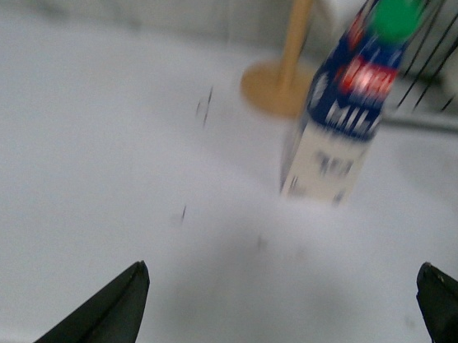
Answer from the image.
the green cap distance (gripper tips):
8.6 in
